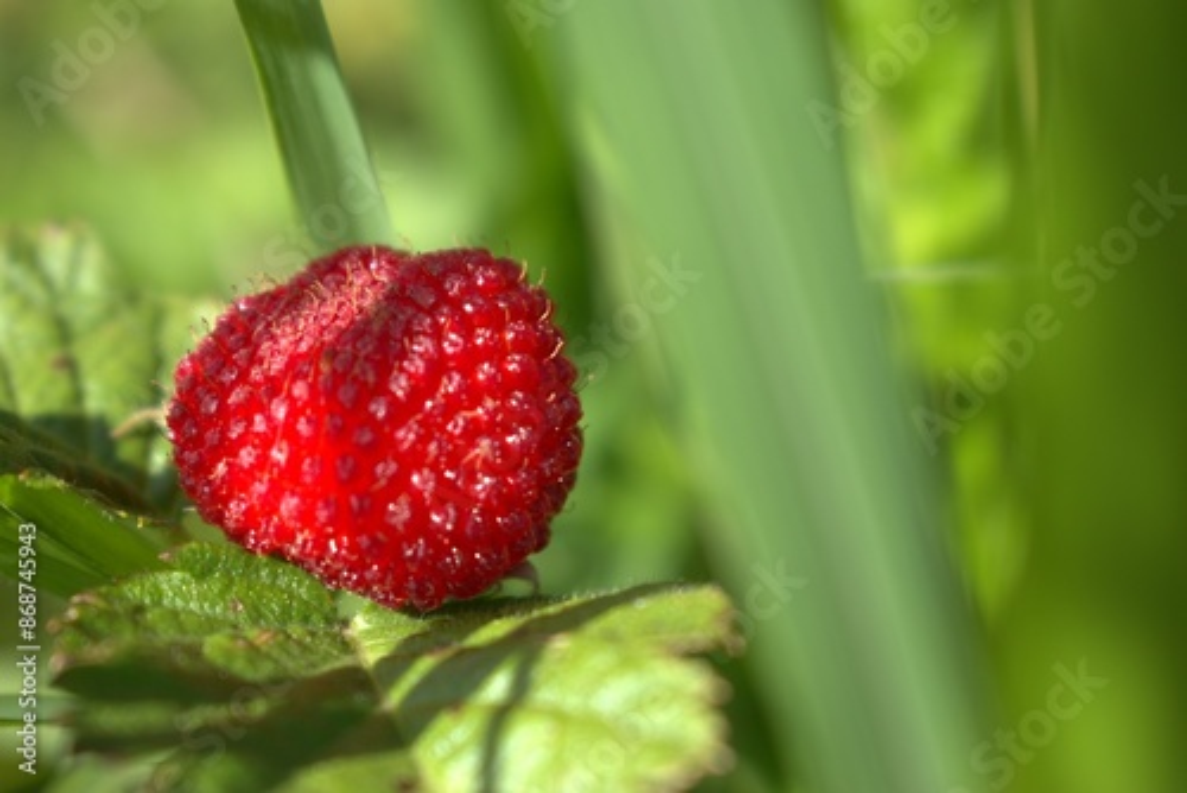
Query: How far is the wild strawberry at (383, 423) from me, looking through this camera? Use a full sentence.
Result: The distance from the camera to the wild strawberry at (383, 423) is 0.076 meters.
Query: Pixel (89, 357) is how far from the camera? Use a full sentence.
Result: The distance from the camera to pixel (89, 357) is 0.095 meters.
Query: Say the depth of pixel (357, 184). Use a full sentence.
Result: The depth at pixel (357, 184) is 0.087 meters.
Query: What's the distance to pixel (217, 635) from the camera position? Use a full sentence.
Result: From the viewpoint of this photo, pixel (217, 635) is 0.073 meters away.
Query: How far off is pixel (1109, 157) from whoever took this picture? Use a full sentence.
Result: Seen from the camera, pixel (1109, 157) lies at a depth of 0.073 meters.
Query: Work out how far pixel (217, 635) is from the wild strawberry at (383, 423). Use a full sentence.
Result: The distance separating pixel (217, 635) and the wild strawberry at (383, 423) is roughly 0.009 meters.
